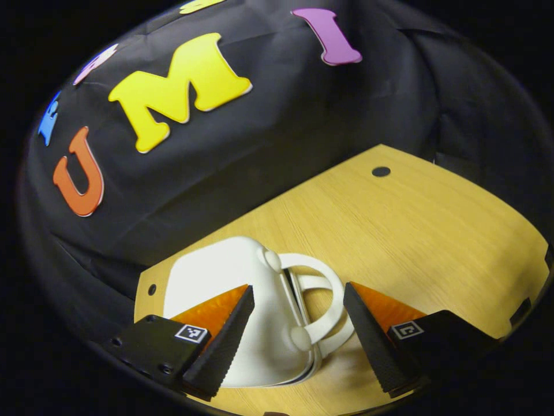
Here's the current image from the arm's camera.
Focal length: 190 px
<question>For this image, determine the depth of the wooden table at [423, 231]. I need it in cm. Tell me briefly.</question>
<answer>27.6 centimeters or so.</answer>
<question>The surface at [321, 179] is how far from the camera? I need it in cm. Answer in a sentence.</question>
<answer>That's 54.1 centimeters.</answer>
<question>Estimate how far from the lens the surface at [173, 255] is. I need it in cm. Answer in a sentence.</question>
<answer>Its depth is about 54.8 centimeters.</answer>
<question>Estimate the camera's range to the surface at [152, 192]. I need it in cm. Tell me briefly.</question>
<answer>Maybe 40.7 centimeters.</answer>
